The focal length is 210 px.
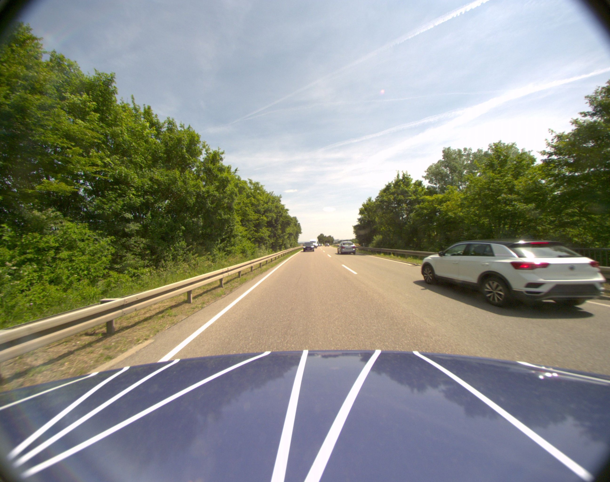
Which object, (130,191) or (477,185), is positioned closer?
(130,191)

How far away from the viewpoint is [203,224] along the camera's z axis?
40.2 ft

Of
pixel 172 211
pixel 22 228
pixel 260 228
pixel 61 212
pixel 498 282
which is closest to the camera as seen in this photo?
pixel 498 282

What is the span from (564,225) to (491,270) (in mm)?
8955

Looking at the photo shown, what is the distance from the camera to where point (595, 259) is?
3.29m

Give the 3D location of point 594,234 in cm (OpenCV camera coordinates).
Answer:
(1332, -43, 991)

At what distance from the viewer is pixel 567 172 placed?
8.88 m

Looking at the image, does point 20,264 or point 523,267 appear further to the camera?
point 20,264

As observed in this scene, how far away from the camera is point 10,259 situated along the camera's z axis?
482cm

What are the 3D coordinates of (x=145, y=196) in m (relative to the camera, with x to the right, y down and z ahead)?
(-7.05, -2.07, 9.41)

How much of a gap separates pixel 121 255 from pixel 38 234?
273 centimetres

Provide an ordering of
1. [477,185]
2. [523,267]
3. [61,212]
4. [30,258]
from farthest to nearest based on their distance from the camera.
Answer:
[477,185]
[61,212]
[30,258]
[523,267]

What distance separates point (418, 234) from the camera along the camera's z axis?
896 inches

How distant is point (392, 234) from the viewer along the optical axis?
27.4m

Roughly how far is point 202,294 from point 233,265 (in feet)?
20.5

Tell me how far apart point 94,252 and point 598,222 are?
19566 millimetres

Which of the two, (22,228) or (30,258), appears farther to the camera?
(22,228)

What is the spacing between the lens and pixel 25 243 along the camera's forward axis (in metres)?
5.05

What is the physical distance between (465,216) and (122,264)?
21.4 m

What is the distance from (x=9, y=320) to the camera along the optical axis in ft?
14.0

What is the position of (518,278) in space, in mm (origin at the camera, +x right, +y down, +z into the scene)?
(4231, 696, 4275)

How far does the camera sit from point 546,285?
3.78 meters

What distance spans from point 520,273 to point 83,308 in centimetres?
988
